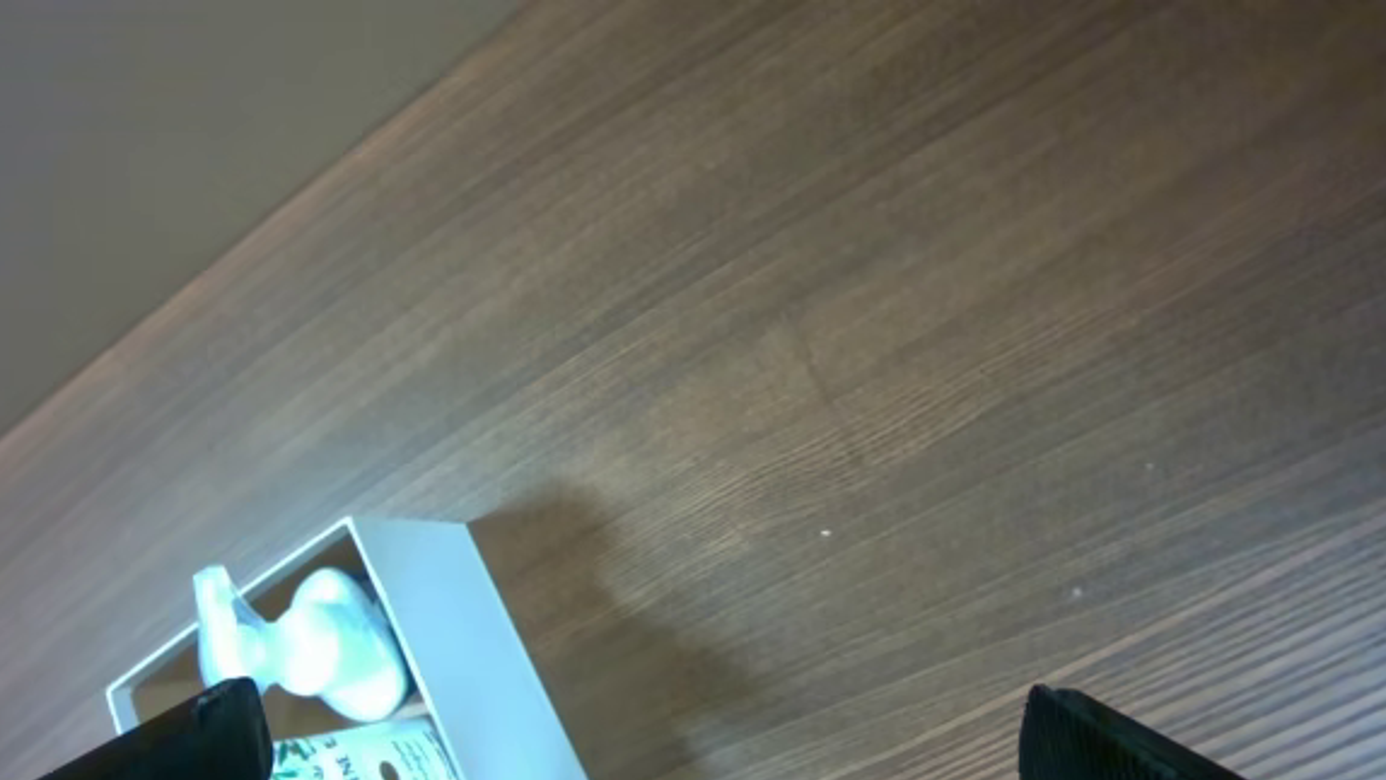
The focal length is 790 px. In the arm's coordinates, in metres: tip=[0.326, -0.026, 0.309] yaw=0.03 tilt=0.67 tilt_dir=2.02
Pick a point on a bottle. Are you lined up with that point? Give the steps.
Bottle: at (319, 653)
Going straight down, the gripper lands at: (862, 605)
Error right in the picture ≈ -0.229 m
Error up in the picture ≈ -0.020 m
Picture right, in the arm's axes = (cos(yaw), sin(yaw)) = (cos(0.03), sin(0.03)) = (1.000, 0.030)
Picture up, in the arm's axes = (-sin(yaw), cos(yaw)) = (-0.030, 1.000)
Move = error right · picture right + error up · picture up = -0.229 · (1.000, 0.030) + (-0.020) · (-0.030, 1.000) = (-0.228, -0.027) m
Goal = tip + move = (0.326, -0.026) + (-0.228, -0.027) = (0.098, -0.053) m
Distance to move = √((-0.228)² + (-0.027)²) = 0.230 m
Lined up (within 0.02 m)? 0.230 ≥ 0.02, so no
